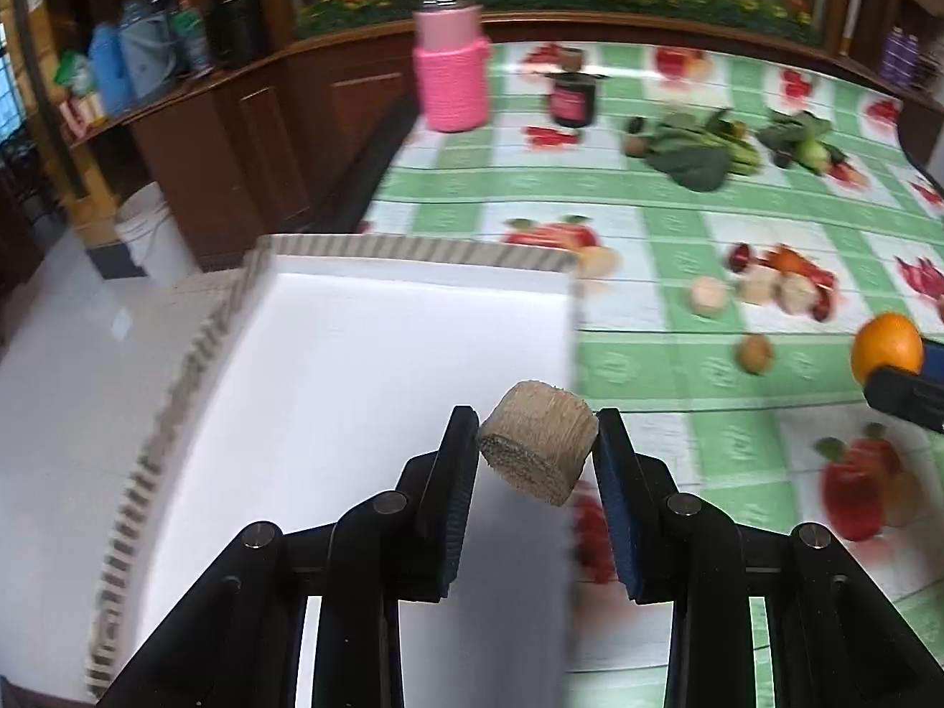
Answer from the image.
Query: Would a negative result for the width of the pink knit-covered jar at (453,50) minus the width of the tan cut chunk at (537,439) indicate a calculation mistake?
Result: yes
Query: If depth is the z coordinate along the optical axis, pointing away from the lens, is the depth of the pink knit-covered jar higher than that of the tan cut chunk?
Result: yes
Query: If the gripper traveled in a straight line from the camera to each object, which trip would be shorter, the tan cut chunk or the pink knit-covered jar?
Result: the tan cut chunk
